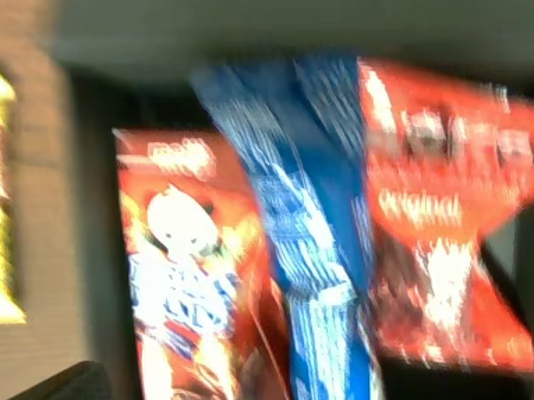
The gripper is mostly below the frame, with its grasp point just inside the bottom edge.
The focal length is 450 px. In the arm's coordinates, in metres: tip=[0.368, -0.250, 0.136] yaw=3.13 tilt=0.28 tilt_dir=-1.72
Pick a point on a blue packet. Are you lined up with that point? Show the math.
Blue packet: pixel (282, 103)
Where the gripper would land: (307, 279)
Error right in the picture ~ -0.009 m
Error up in the picture ~ 0.065 m
Picture right, in the arm's axes = (cos(yaw), sin(yaw)) = (cos(3.13), sin(3.13)) = (-1.000, 0.012)
Picture up, in the arm's axes = (-sin(yaw), cos(yaw)) = (-0.012, -1.000)
Move = error right * picture right + error up * picture up = -0.009 * (-1.000, 0.012) + 0.065 * (-0.012, -1.000) = (0.008, -0.065) m
Goal = tip + move = (0.368, -0.250) + (0.008, -0.065) = (0.376, -0.315) m
Distance to move = sqrt(0.008**2 + (-0.065)**2) = 0.065 m
Lined up (within 0.02 m)? 0.065 >= 0.02, so no
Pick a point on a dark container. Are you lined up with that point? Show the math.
Dark container: pixel (533, 34)
Where the gripper would land: (307, 279)
Error right in the picture ~ 0.073 m
Error up in the picture ~ 0.088 m
Picture right, in the arm's axes = (cos(yaw), sin(yaw)) = (cos(3.13), sin(3.13)) = (-1.000, 0.012)
Picture up, in the arm's axes = (-sin(yaw), cos(yaw)) = (-0.012, -1.000)
Move = error right * picture right + error up * picture up = 0.073 * (-1.000, 0.012) + 0.088 * (-0.012, -1.000) = (-0.074, -0.087) m
Goal = tip + move = (0.368, -0.250) + (-0.074, -0.087) = (0.294, -0.337) m
Distance to move = sqrt((-0.074)**2 + (-0.087)**2) = 0.114 m
Lined up (within 0.02 m)? 0.114 >= 0.02, so no
